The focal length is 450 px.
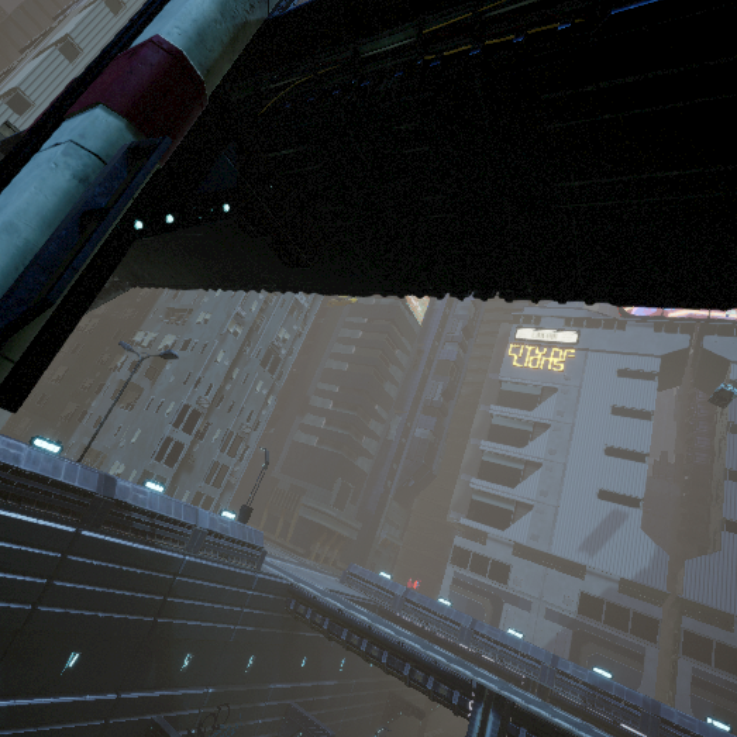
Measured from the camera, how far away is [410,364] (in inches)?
2910

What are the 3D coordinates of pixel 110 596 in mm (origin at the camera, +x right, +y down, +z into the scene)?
(-10998, 9704, 18887)

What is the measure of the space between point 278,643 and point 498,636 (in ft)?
57.8

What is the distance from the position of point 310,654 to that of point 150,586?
17.2 meters

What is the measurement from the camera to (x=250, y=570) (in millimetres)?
26707

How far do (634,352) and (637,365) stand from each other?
6.92 ft

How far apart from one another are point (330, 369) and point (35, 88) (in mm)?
47011

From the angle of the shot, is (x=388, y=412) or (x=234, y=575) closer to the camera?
(x=234, y=575)

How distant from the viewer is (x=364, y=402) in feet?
209

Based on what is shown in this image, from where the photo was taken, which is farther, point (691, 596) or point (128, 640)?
point (691, 596)

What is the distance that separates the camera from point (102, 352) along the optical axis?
46.0m

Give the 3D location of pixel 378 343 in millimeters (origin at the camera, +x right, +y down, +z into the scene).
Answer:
(1298, -3779, 66792)

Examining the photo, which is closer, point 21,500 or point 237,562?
point 21,500

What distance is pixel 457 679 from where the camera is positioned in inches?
924

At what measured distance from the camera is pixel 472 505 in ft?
223

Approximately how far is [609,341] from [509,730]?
199 feet

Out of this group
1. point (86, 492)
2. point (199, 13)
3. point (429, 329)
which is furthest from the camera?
point (429, 329)

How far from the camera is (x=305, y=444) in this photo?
208ft

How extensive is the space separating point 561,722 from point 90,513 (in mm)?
22490

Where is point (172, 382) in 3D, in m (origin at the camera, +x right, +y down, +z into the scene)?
(-17.16, 1.24, 38.33)

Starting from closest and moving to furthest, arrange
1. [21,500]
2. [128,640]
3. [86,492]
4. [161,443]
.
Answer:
[21,500] → [86,492] → [128,640] → [161,443]

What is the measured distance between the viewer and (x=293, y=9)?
18.4 feet

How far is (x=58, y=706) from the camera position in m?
17.6
